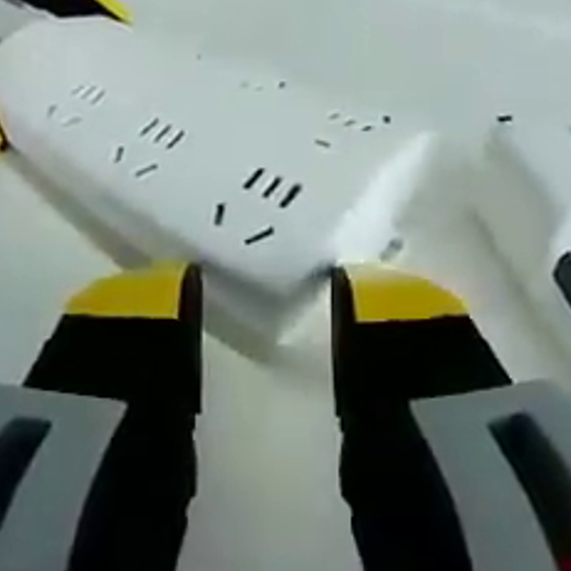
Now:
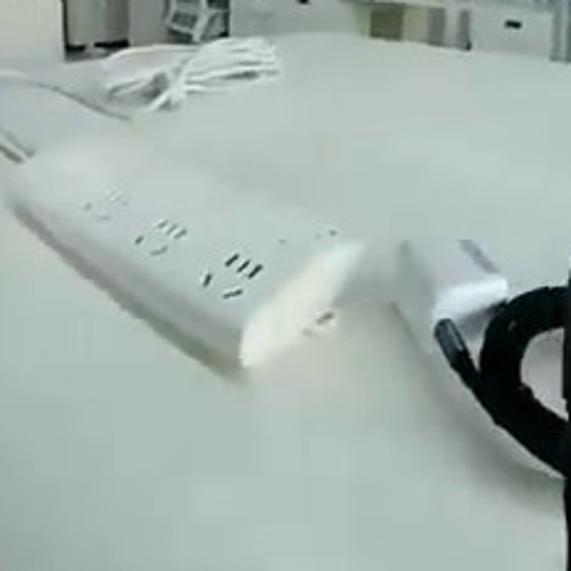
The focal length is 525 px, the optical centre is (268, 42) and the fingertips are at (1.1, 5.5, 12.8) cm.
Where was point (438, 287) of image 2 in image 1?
[560, 208]
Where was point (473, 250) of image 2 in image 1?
out of view
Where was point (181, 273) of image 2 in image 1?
[182, 202]
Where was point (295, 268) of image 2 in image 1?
[350, 191]
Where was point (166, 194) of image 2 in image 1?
[159, 88]
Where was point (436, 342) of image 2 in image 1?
[555, 284]
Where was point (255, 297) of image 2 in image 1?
[295, 240]
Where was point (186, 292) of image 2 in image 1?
[191, 232]
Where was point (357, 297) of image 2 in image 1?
[427, 209]
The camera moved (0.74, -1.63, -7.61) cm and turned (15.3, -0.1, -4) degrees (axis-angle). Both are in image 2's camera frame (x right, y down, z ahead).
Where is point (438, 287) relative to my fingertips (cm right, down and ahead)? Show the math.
Match in image 1: (560, 208)
Lens distortion: too large to triangulate
Depth by eye ≈ 17.6 cm
Right of the camera ≈ 6.4 cm
Down from the camera ≈ 9.3 cm
From the fingertips = (right, down, depth) - fingertips = (6.4, 9.3, 17.6) - (1.1, 5.5, 12.8) = (5.3, 3.8, 4.8) cm
Between the fingers? no
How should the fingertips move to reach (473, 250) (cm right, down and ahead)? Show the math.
Match in image 1: out of view, so can't triangulate
Depth by eye ≈ 19.7 cm
Right of the camera ≈ 8.6 cm
Down from the camera ≈ 8.8 cm
From the fingertips = (right, down, depth) - fingertips = (8.6, 8.8, 19.7) - (1.1, 5.5, 12.8) = (7.5, 3.3, 6.9) cm
Between the fingers? no
